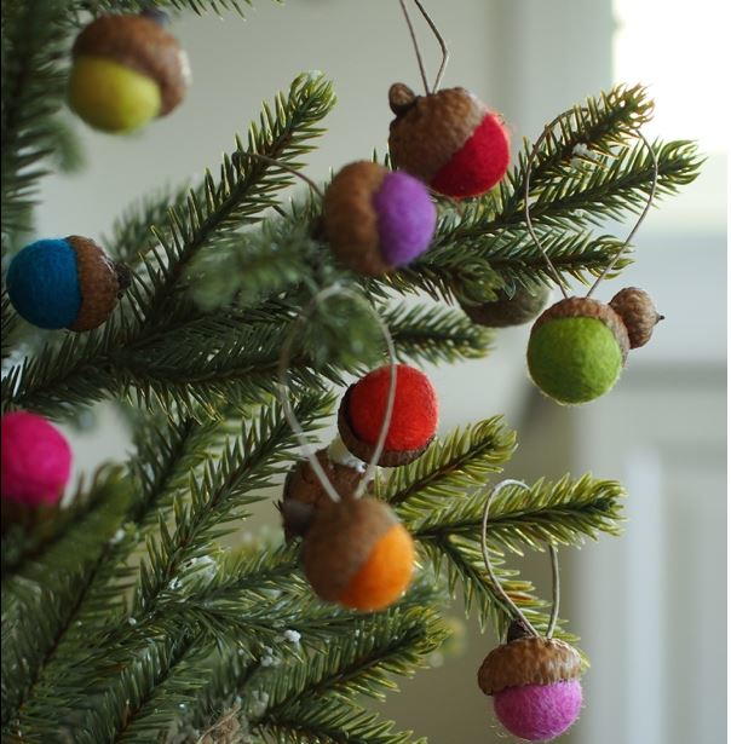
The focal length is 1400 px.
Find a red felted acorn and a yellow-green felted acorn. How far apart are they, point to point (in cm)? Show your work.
Red felted acorn: pixel (448, 140), depth ≈ 35.1 cm
Yellow-green felted acorn: pixel (586, 344), depth ≈ 36.2 cm
Gap in the image plane ≈ 6.2 cm
Depth gap = 36.2 - 35.1 = 1.1 cm
Total distance = √(gap in the image plane² + depth gap²) = √(6.2² + 1.1²) = 6.3 cm
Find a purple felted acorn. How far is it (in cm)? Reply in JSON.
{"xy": [378, 218], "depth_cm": 32.6}
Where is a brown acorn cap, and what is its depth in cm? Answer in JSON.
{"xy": [139, 52], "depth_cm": 32.1}
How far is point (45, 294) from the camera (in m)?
0.368
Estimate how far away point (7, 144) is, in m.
0.335
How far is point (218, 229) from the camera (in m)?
0.398
